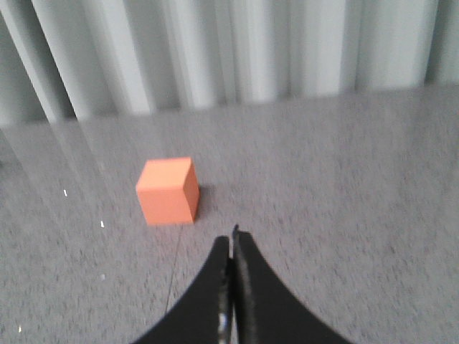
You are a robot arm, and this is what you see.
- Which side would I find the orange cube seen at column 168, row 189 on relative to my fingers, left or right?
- left
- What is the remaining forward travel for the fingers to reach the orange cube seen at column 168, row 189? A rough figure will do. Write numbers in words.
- two hundred eighty-six millimetres
